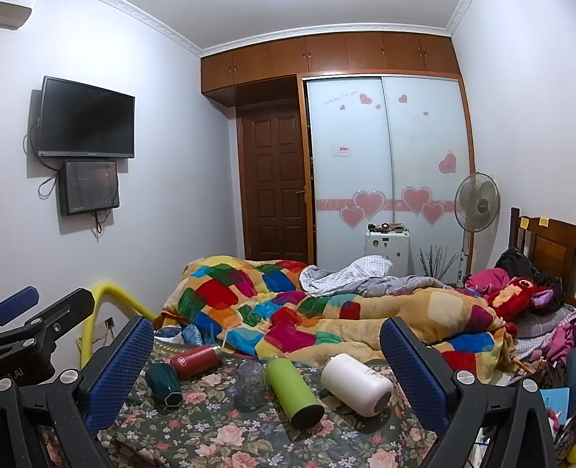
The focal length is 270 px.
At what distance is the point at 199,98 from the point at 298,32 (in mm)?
1204

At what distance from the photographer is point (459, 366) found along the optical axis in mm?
587

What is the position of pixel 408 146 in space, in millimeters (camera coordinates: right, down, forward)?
(1059, -764, 2114)

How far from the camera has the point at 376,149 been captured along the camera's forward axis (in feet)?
7.233

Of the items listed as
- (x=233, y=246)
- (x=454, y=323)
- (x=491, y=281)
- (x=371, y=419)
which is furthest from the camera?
(x=233, y=246)

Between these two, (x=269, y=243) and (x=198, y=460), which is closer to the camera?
(x=198, y=460)

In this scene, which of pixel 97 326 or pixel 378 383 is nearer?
pixel 378 383

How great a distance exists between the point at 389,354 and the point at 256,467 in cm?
39.6

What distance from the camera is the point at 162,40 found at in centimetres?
171.4

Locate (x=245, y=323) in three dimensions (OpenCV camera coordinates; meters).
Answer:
(-0.162, 0.345, 0.995)

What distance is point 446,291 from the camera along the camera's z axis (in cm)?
81.0

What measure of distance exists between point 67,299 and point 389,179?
2.389 meters

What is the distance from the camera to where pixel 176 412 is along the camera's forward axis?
43.2cm

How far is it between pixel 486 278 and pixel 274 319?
3.888 ft

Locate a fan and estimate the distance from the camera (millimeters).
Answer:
[476, 204], 1568 millimeters

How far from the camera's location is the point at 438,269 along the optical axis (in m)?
2.145

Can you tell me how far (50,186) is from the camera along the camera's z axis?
3.196 feet

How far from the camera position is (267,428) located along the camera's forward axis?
1.330 ft
